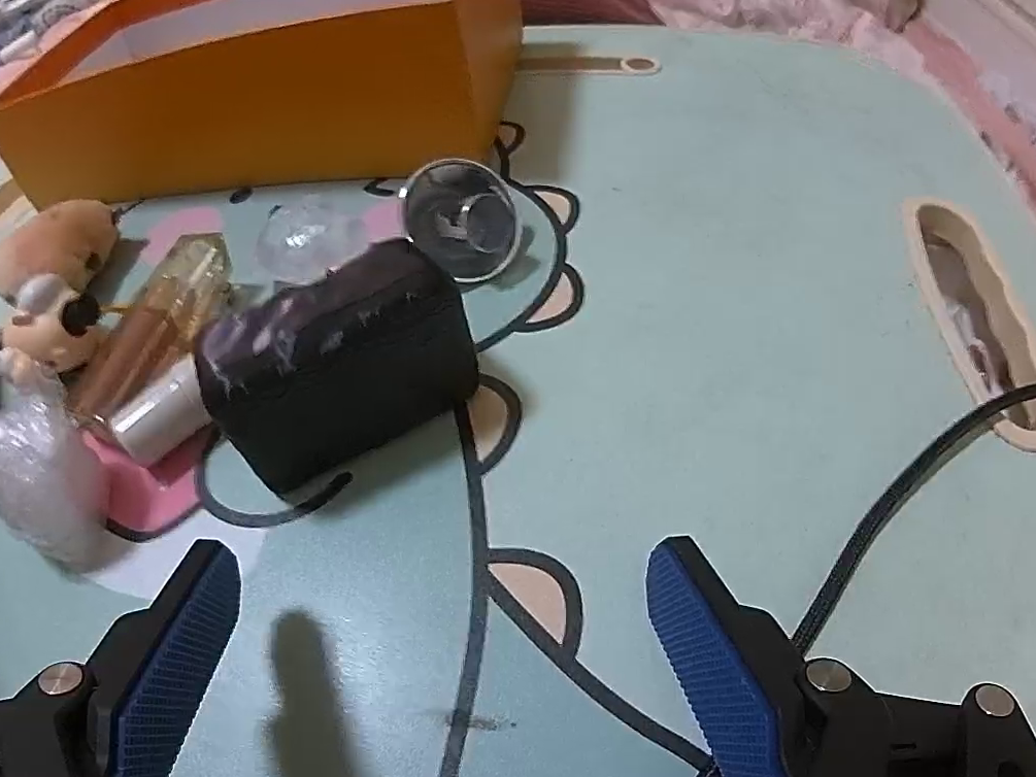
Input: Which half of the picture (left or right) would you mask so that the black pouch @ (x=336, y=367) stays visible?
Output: right
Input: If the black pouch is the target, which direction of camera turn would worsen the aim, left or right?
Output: right
